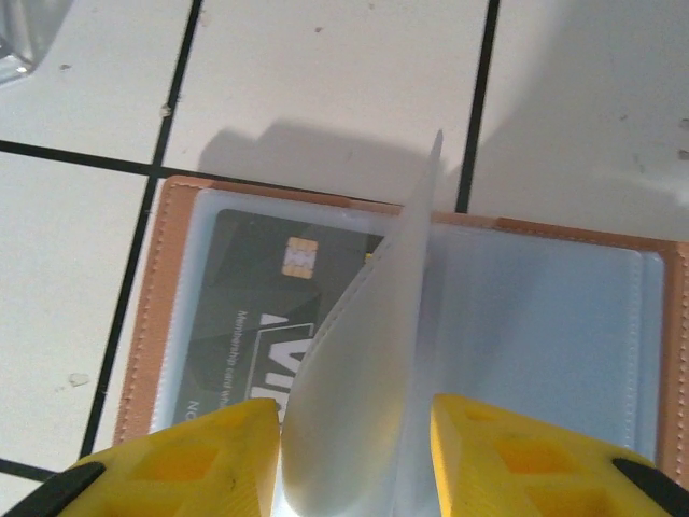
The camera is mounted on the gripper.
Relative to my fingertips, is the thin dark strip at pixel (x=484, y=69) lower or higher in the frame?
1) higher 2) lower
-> 1)
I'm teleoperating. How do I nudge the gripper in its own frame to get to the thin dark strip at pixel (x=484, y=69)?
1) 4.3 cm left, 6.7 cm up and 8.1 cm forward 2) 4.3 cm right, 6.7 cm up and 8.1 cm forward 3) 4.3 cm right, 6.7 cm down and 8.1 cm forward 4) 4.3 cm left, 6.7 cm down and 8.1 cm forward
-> 2)
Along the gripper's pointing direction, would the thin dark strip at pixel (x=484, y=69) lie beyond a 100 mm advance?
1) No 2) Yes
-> 1)
